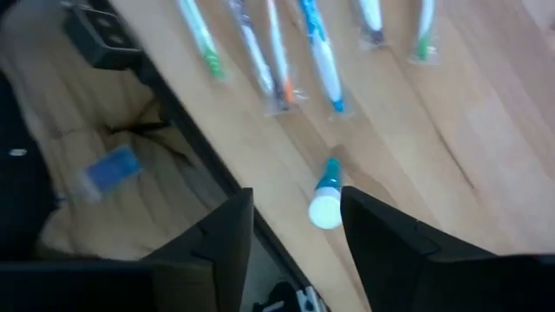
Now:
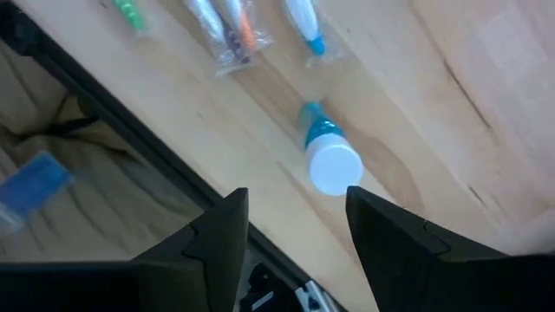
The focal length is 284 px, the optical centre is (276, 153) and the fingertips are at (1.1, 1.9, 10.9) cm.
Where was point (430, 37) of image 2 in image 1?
[428, 112]
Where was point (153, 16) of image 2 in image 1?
[228, 71]
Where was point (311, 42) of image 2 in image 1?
[335, 103]
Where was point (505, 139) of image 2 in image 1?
[486, 200]
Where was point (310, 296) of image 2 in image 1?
[308, 300]
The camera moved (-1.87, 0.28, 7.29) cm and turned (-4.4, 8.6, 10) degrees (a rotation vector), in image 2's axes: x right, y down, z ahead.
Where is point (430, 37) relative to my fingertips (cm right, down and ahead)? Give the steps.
Same point in image 1: (428, 112)
Lens distortion: small
Corrected for the turn = (428, 112) rotated by (4.4, -8.6, -10) degrees = (369, 72)
Shift in x = 369 - 430 = -61 px
Pixels from centre = 369 - 276 = 93 px
Depth = (focal length · move right - pixels from centre · move ahead) / shift = (284 · (-1.87) - 93 · 7.29) / (-61) = (-531.08 - 677.97) / (-61) = -1209.05 / (-61) = 19.8 cm
Right of the camera ≈ 10.9 cm
Down from the camera ≈ -8.2 cm
From the fingertips = (right, down, depth) - fingertips = (10.9, -8.2, 19.8) - (1.1, 1.9, 10.9) = (9.8, -10.1, 8.9) cm
Between the fingers? no
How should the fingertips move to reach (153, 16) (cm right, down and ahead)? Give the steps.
Same point in image 1: (228, 71)
Lens distortion: small
Corrected for the turn = (228, 71) rotated by (4.4, -8.6, -10) degrees = (164, 57)
Shift in y = 57 - 16 = 41 px
Pixels from centre = 57 - 153 = -96 px
Depth = (focal length · move down - pixels from centre · move ahead) / shift = (284 · 0.28 - (-96) · 7.29) / 41 = (79.52 - (-699.84)) / 41 = 779.36 / 41 = 19.0 cm
Right of the camera = (x - centre x) · depth / focal length = (153 - 276) · 19.0 / 284 = -8.2 cm
Down from the camera = (y - centre y) · depth / focal length = (16 - 153) · 19.0 / 284 = -9.2 cm
From the fingertips = (right, down, depth) - fingertips = (-8.2, -9.2, 19.0) - (1.1, 1.9, 10.9) = (-9.3, -11.1, 8.1) cm
Between the fingers? no
